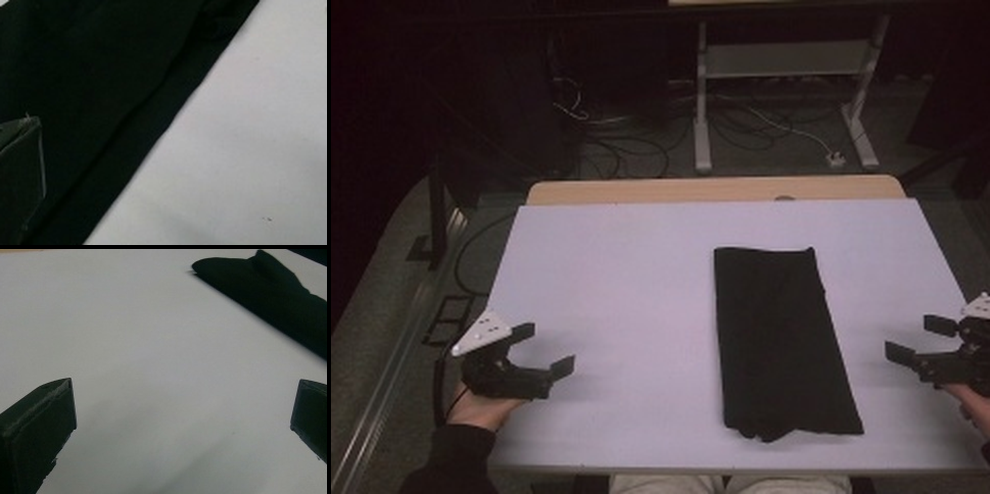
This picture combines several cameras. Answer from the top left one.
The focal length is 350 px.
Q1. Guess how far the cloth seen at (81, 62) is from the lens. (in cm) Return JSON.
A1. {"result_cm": 24.4}

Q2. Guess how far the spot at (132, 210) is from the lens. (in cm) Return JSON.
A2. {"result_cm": 17.4}

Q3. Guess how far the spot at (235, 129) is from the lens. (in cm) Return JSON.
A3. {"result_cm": 18.5}

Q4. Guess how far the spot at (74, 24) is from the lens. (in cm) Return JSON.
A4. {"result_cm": 27.4}

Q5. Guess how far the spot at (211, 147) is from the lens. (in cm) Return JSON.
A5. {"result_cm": 18.3}

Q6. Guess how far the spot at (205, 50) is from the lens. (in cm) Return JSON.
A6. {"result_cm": 22.5}

